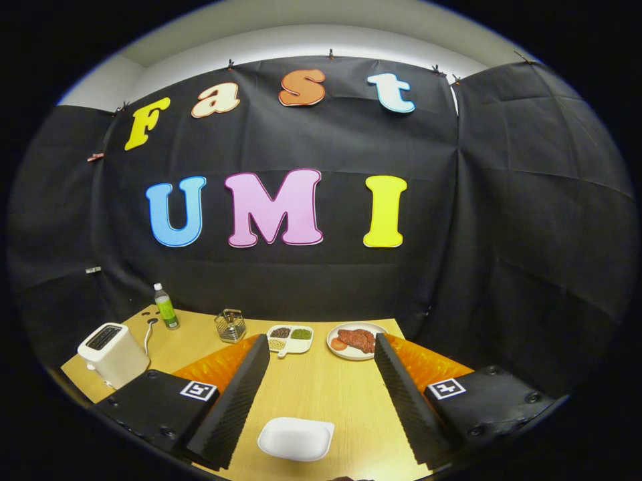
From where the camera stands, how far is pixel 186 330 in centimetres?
67.3

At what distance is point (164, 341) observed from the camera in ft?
1.856

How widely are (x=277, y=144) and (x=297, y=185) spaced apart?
0.673 feet

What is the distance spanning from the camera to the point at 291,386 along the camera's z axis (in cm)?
43.2

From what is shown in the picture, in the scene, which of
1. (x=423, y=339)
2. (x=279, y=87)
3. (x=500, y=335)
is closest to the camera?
(x=500, y=335)

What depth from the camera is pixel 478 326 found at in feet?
2.204

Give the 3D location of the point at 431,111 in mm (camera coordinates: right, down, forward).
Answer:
(493, -685, 742)

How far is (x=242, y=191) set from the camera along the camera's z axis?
0.775 meters

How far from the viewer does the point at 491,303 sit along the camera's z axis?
25.10 inches

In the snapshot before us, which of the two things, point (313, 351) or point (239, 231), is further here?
point (239, 231)

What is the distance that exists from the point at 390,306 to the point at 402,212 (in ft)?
1.519

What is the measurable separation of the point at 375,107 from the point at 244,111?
54.0cm

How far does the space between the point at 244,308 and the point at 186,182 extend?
66.0 centimetres

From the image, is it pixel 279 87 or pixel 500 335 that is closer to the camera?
pixel 500 335

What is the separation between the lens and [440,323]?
2.776ft

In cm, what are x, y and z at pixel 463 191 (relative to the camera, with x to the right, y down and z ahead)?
(61.0, -25.1, 77.9)

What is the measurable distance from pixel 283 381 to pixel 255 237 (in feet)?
1.895

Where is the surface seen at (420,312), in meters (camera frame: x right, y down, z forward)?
(0.469, 0.388, 0.903)

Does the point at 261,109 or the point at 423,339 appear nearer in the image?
the point at 261,109

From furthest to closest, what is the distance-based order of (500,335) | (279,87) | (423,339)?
(423,339) → (279,87) → (500,335)

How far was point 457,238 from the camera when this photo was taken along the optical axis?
804mm

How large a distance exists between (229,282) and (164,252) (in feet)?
1.197

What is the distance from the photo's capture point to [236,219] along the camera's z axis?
79.3 centimetres
